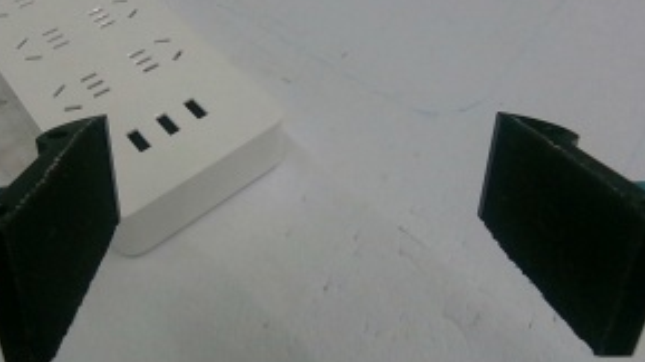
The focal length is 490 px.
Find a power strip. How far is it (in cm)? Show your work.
Location: (88, 45)
Endpoints: (32, 117), (178, 18)
Size in pixels = sqrt((178 - 32)^2 + (117 - 18)^2) = 176 px
Actual size ≈ 8.6 cm
Distance from the camera = focal length * actual size / size in pixels = 490 * 8.6 / 176 = 23.9 cm
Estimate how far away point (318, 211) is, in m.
0.211
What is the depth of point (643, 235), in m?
0.069
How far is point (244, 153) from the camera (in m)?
0.199
